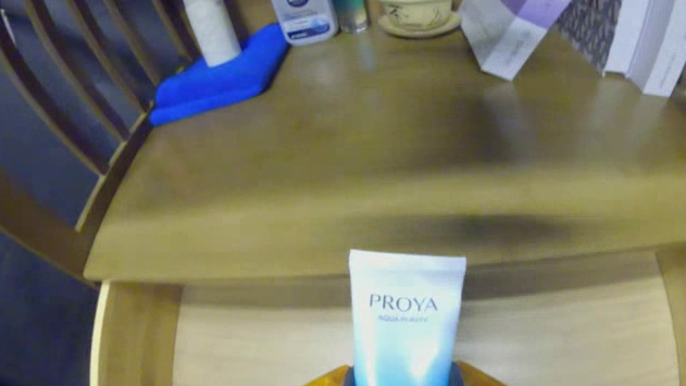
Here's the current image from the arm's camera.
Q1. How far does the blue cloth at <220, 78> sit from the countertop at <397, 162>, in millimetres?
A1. 217 mm

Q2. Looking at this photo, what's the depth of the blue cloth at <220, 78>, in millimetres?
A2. 319 mm

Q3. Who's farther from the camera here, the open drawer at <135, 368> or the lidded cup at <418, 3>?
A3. the lidded cup

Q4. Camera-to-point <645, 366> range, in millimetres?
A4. 161 mm

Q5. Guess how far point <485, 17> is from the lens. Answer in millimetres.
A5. 257 mm

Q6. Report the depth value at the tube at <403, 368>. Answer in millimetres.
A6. 112 mm

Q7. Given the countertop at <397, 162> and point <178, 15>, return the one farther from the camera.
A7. point <178, 15>

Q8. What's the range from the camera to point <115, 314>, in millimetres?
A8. 231 mm

